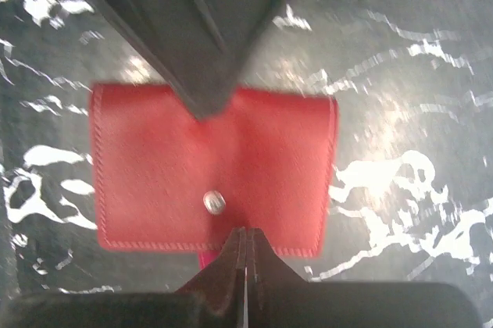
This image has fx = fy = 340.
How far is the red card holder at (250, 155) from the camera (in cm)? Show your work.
Real size: about 10.2 cm
Opposite edges: (95, 171), (330, 181)
Apparent size = sqrt((330 - 95)^2 + (181 - 171)^2) = 235 px
Distance from the camera = focal length * real size / apparent size = 340 * 10.2 / 235 = 14.8 cm
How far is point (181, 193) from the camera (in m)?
0.149
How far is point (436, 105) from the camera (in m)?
0.167
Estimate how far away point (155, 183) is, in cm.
14.7
